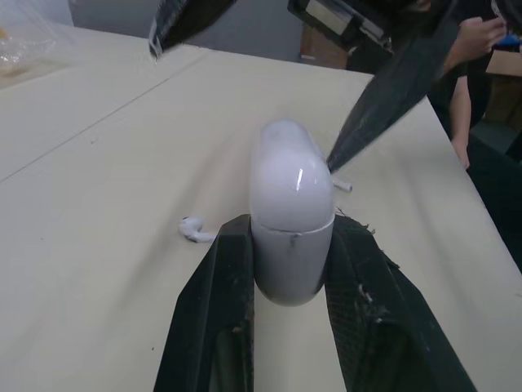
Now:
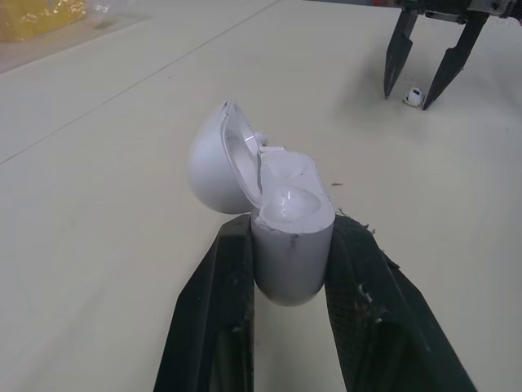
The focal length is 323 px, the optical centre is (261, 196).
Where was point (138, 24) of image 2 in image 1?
[57, 73]
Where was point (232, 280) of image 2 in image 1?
on the gripper
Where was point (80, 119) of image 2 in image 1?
out of view
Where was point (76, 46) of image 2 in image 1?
out of view
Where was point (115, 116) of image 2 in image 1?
[25, 190]
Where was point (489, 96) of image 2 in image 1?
[408, 158]
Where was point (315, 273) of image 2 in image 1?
on the gripper
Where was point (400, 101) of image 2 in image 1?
hidden
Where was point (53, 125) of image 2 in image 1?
out of view
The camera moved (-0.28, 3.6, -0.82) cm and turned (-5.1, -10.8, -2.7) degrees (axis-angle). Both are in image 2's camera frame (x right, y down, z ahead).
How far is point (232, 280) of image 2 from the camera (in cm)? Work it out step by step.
Match in image 1: it moves with the camera, so can't triangulate
Depth by eye: about 6.5 cm
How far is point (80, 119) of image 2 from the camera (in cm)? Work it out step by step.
Match in image 1: out of view, so can't triangulate
Depth by eye: about 28.0 cm
